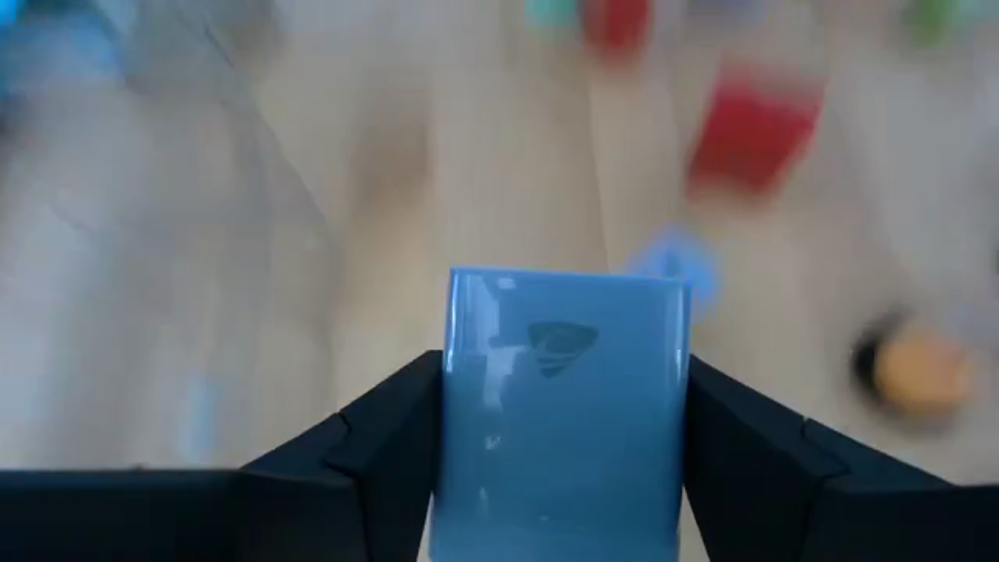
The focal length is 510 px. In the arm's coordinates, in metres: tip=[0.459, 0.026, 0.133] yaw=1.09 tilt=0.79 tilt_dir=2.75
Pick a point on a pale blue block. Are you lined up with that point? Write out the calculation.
Pale blue block: at (565, 408)
Where the gripper would land if it went straight down: (550, 374)
Error right in the image ~ 0.002 m
Error up in the image ~ -0.011 m
Image right, in the arm's axes = (cos(yaw), sin(yaw)) = (cos(1.09), sin(1.09)) = (0.462, 0.887)
Image up, in the arm's axes = (-sin(yaw), cos(yaw)) = (-0.887, 0.462)
Move = error right * image right + error up * image up = 0.002 * (0.462, 0.887) + (-0.011) * (-0.887, 0.462) = (0.011, -0.003) m
Target = tip + move = (0.459, 0.026) + (0.011, -0.003) = (0.470, 0.023) m
Length of the move = sqrt(0.011**2 + (-0.003)**2) = 0.011 m
Lined up (within 0.02 m)? 0.011 < 0.02, so yes
